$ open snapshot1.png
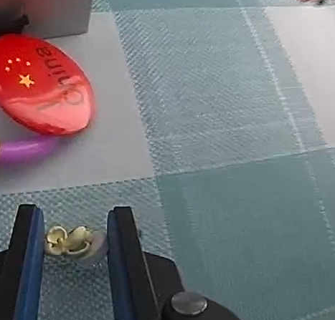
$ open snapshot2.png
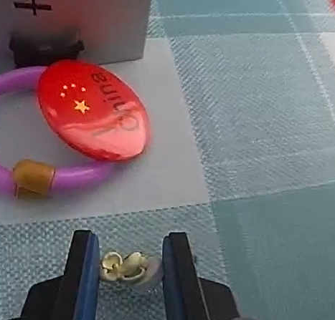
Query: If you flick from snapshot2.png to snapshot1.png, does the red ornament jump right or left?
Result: left
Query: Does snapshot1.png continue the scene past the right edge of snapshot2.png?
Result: yes
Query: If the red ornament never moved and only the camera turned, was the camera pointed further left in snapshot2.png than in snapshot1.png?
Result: yes
